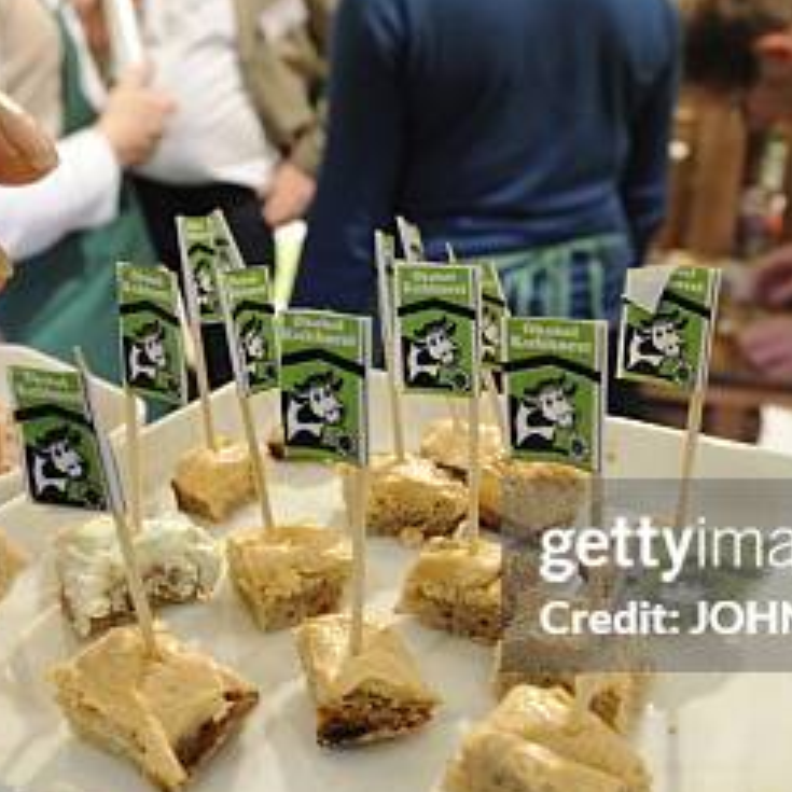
Operator: What's the range from the camera to the point at column 202, row 593? (Unit: centimetres)
Robot: 28.2 cm
Operator: What's the straight distance from the food sample cube at pixel column 153, row 703 over to the point at column 189, row 612? (Unit: centimetres)
Robot: 5.0 cm
Operator: Depth reading at the food sample cube at pixel column 153, row 703? (Unit: centimetres)
Robot: 23.1 cm
Operator: Give me the direct distance from the point at column 202, row 593 to the toothpick at pixel column 121, row 522. (Unit: centimetres)
Robot: 4.2 cm
